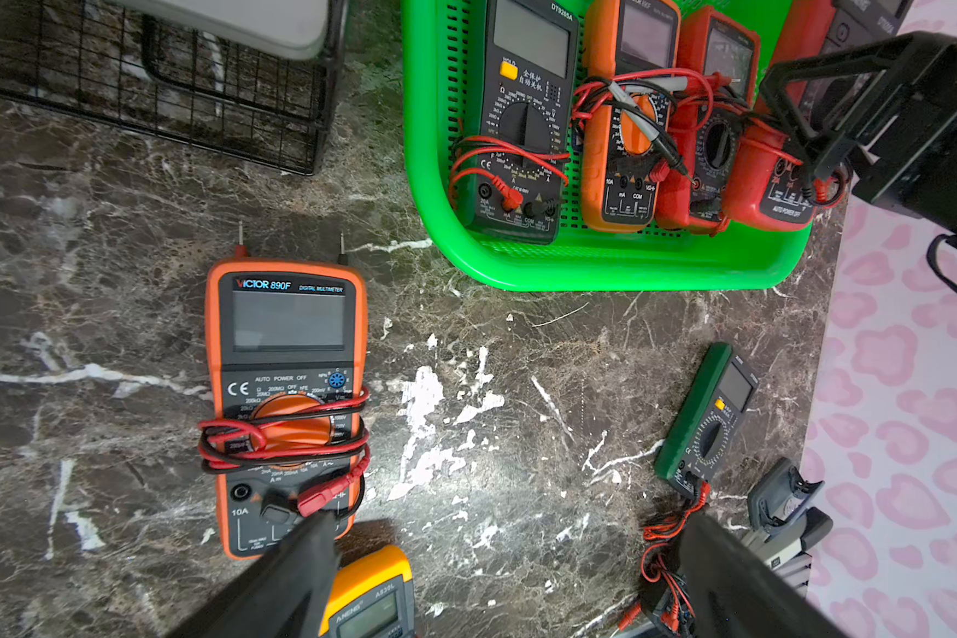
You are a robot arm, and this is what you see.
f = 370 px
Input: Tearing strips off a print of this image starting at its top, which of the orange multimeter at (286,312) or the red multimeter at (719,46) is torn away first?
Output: the red multimeter
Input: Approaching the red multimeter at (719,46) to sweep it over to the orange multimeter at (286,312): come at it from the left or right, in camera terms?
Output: right
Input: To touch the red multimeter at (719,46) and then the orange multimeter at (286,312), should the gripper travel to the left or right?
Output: left
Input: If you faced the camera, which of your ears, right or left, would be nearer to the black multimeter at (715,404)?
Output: left
